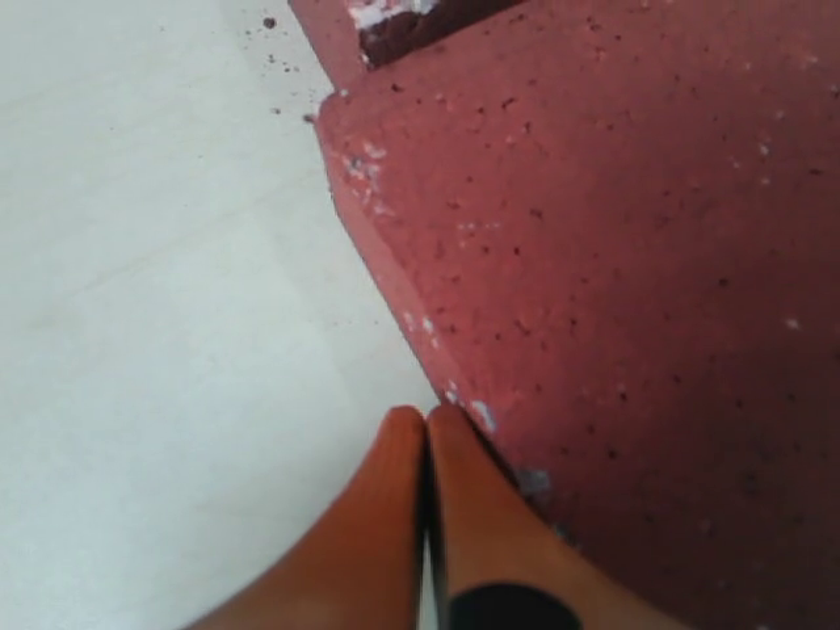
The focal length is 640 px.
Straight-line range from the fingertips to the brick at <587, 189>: 6 centimetres.
